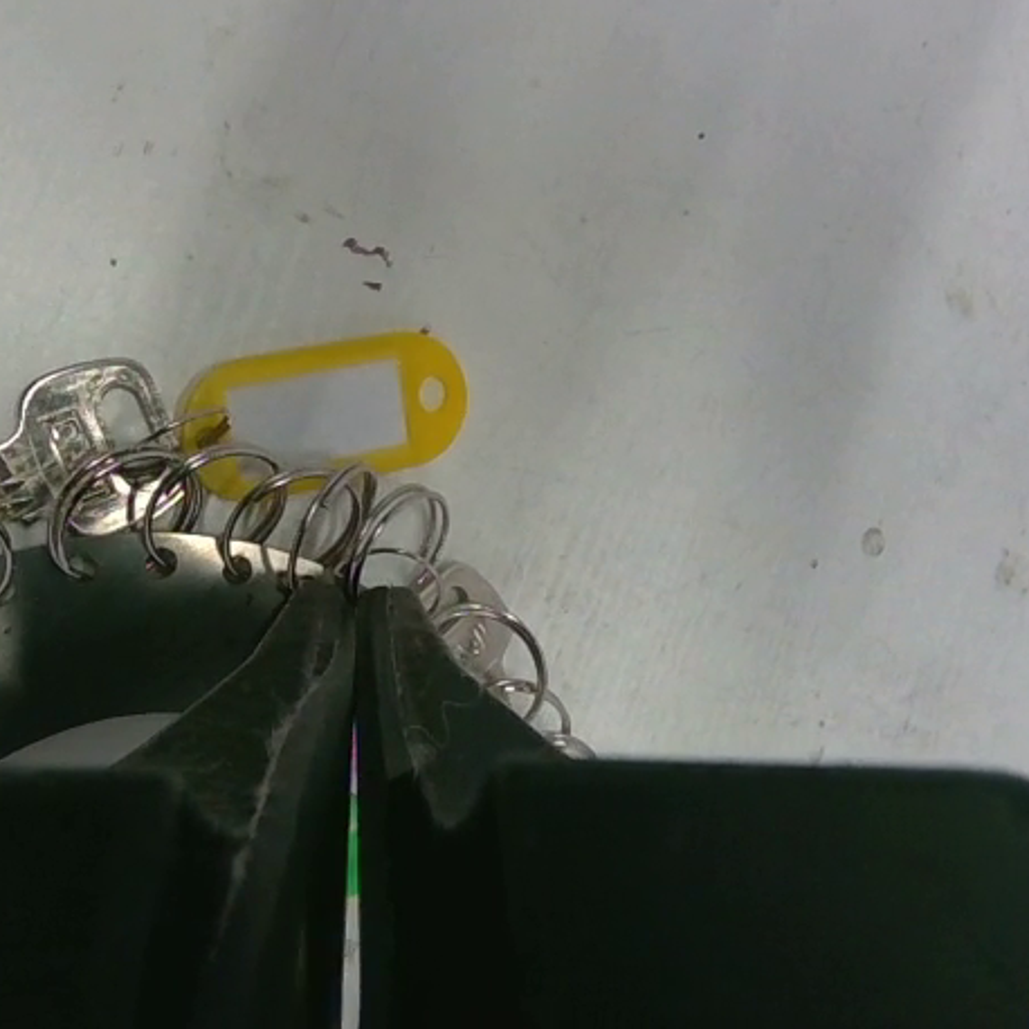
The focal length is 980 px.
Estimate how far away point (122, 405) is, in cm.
14.4
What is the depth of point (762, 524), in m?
0.197
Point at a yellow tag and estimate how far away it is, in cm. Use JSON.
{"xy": [349, 401], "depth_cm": 15.9}
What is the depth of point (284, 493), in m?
0.155
